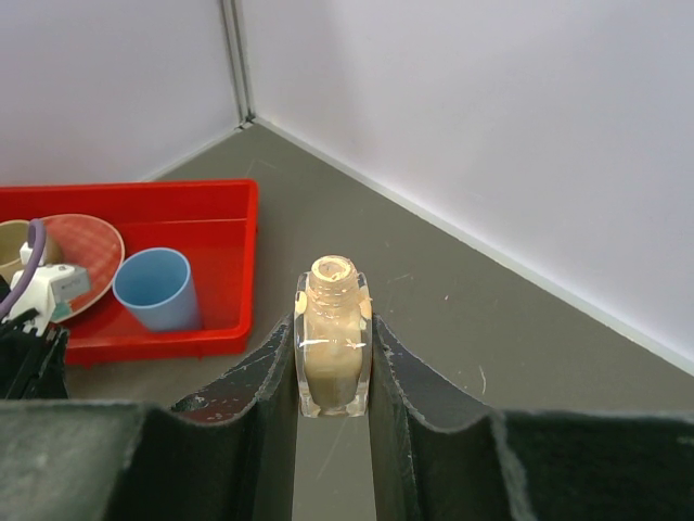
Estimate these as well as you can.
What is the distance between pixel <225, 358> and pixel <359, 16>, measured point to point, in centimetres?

55 centimetres.

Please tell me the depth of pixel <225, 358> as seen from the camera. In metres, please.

0.58 metres.

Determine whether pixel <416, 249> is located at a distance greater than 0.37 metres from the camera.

Yep.

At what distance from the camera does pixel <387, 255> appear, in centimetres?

71 centimetres.

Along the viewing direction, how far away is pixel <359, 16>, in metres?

0.65 metres.

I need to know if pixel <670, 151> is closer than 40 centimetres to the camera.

Nope.

